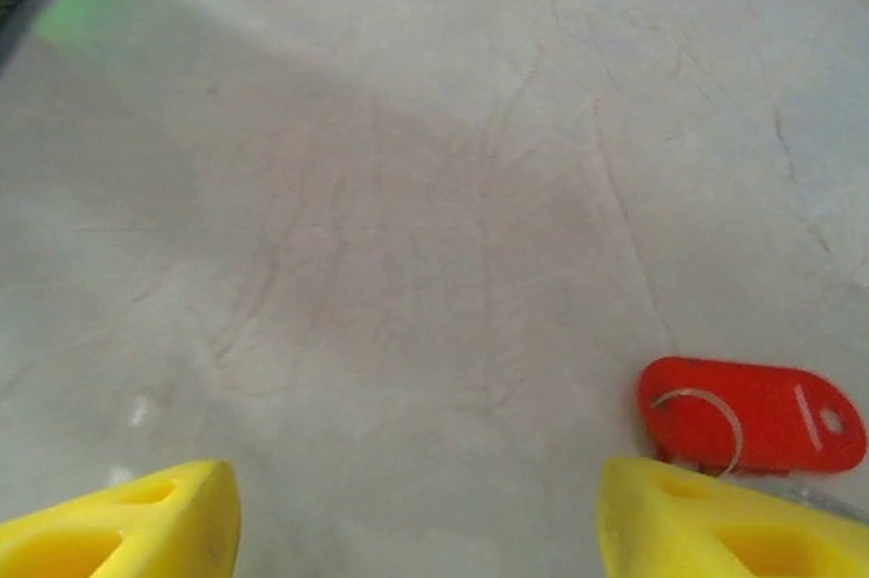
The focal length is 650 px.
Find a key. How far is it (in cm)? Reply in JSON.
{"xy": [754, 416], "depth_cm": 12.6}
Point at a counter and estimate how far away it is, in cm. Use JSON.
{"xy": [465, 147], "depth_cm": 16.9}
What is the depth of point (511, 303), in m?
0.144
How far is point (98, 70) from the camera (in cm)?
17.5
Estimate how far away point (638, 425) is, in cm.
13.1
